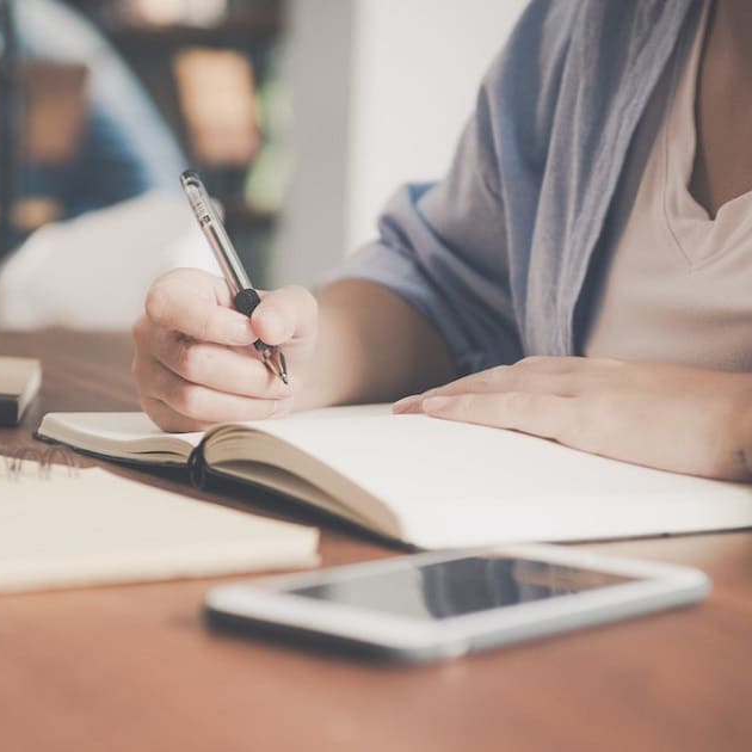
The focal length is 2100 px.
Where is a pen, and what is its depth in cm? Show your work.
Position in the image: (229, 265)
Endpoints: (185, 171), (285, 382)
Span in pixels = sqrt((285 - 185)^2 + (382 - 171)^2) = 233 px
Actual span: about 9.9 cm
Distance from the camera = focal length * actual span / span in pixels = 2100 * 9.9 / 233 = 89.2 cm
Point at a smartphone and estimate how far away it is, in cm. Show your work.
Position in the image: (454, 601)
Endpoints: (209, 614), (708, 583)
Span in pixels = sqrt((708 - 209)^2 + (614 - 583)^2) = 500 px
Actual span: about 14.5 cm
Distance from the camera = focal length * actual span / span in pixels = 2100 * 14.5 / 500 = 60.9 cm
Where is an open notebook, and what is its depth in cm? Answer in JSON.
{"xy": [445, 474], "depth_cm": 72.6}
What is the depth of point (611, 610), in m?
0.62
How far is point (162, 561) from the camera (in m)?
0.64
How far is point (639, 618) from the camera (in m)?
0.63
